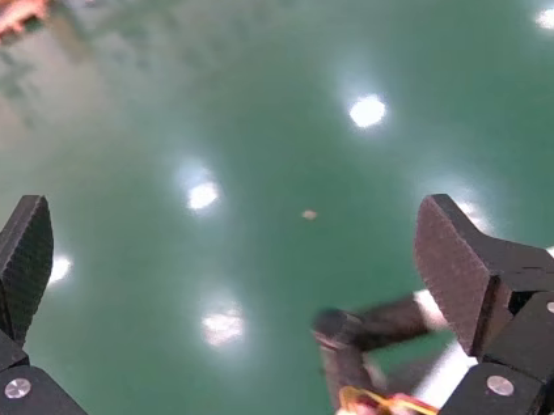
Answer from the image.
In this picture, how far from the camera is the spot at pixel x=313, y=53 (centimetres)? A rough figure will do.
About 288 cm.
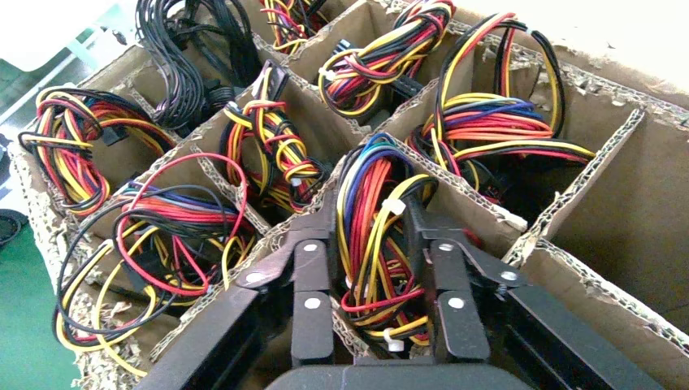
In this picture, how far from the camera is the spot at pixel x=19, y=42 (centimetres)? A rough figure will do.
About 95 cm.
